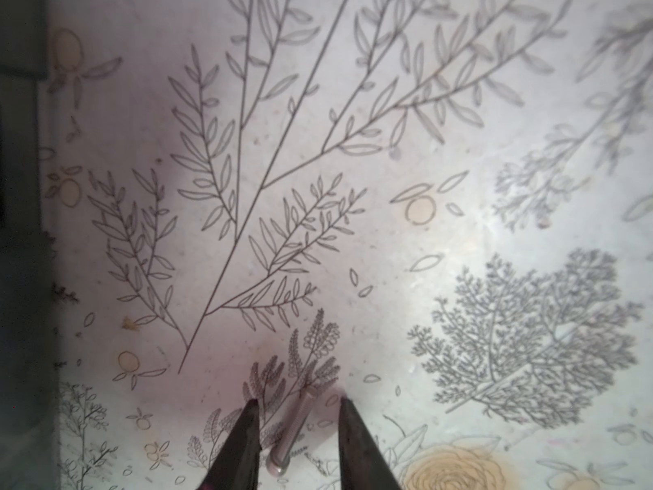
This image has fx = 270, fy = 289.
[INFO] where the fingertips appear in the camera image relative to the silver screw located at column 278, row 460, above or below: above
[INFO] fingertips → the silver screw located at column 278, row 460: 2 centimetres
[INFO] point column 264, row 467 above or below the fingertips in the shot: below
